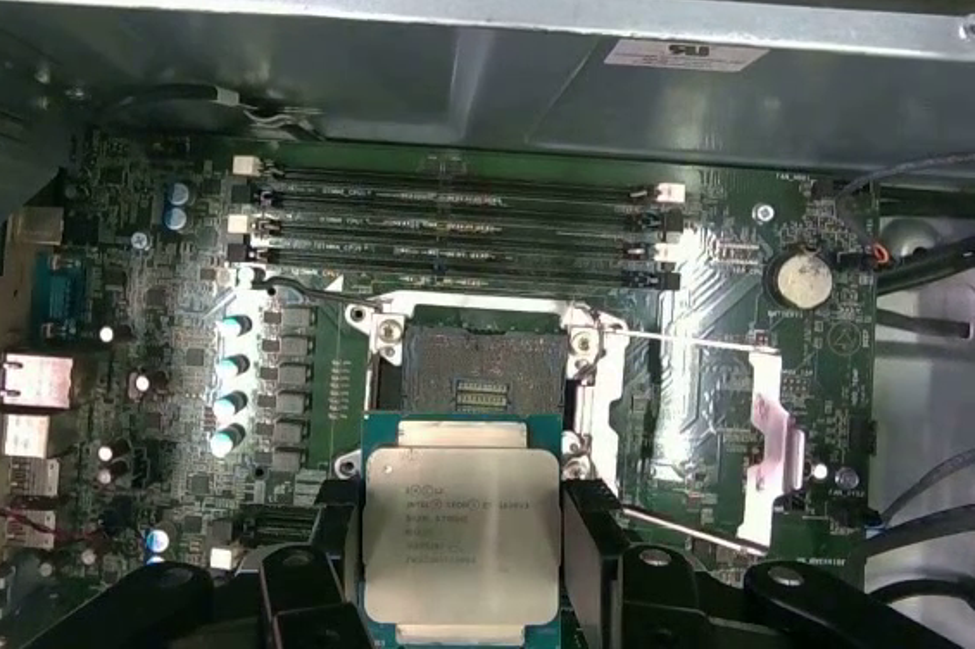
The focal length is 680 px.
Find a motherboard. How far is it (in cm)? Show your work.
Location: (256, 302)
Endpoints: (74, 359), (870, 395)
Span in the image = sqrt((870 - 74)^2 + (395 - 359)^2) = 797 px
Actual span ≈ 28.5 cm
Depth = focal length * actual span / span in the image = 680 * 28.5 / 797 = 24.3 cm
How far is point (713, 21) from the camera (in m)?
0.104
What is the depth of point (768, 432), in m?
0.201
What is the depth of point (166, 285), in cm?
25.4
